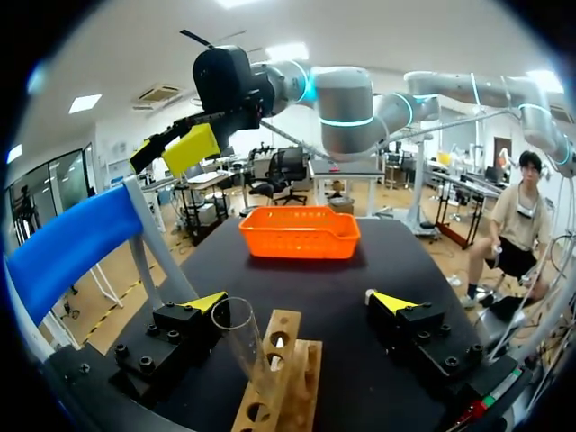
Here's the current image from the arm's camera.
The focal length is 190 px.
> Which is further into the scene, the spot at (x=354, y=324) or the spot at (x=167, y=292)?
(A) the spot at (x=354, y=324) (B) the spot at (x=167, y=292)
(B) the spot at (x=167, y=292)
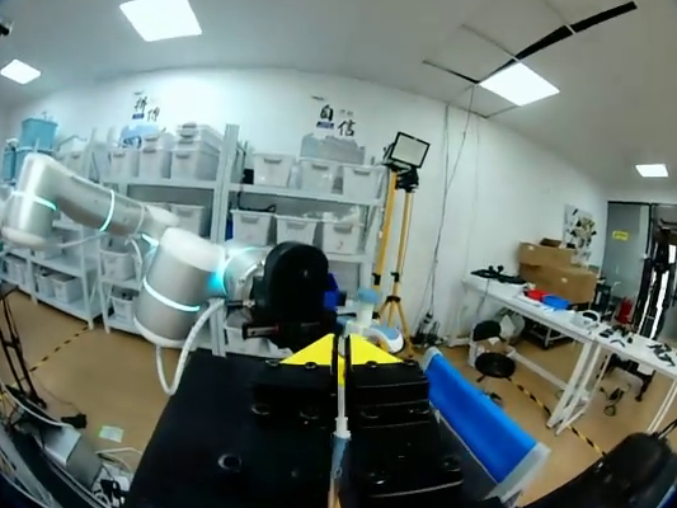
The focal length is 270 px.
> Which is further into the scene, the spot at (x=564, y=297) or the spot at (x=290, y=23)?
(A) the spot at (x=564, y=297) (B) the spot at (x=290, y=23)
(A) the spot at (x=564, y=297)
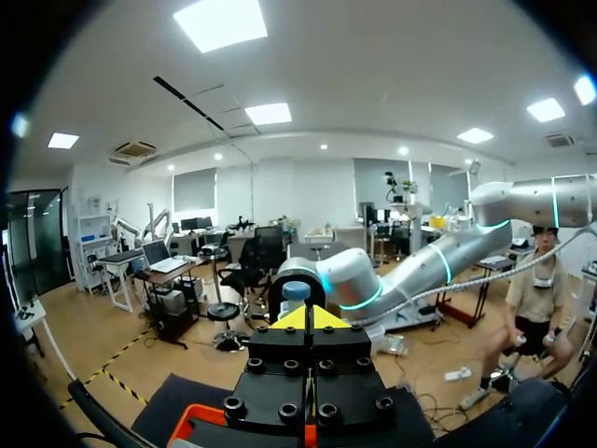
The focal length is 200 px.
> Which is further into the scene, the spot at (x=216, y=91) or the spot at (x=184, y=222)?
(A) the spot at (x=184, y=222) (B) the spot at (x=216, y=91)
(A) the spot at (x=184, y=222)
